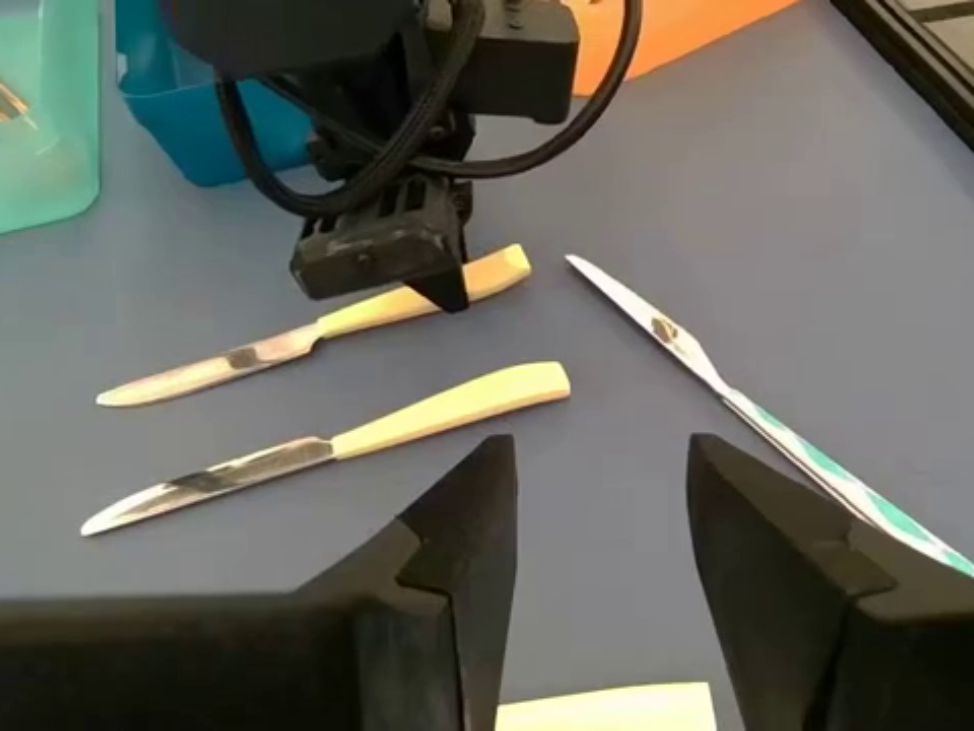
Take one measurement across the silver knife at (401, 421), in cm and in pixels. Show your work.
True size ~ 20.7 cm
Edges: (106, 507), (564, 374)
Size in pixels = sqrt((564 - 106)**2 + (507 - 374)**2) = 477 px
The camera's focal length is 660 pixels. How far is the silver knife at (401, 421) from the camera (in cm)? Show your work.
Distance from the camera = focal length * true size / size in pixels = 660 * 20.7 / 477 = 28.6 cm
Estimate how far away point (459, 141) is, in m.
0.291
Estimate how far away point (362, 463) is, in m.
0.293
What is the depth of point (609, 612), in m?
0.258
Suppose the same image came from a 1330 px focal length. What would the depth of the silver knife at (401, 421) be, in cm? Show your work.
Distance from the camera = focal length * true size / size in pixels = 1330 * 20.7 / 477 = 57.7 cm
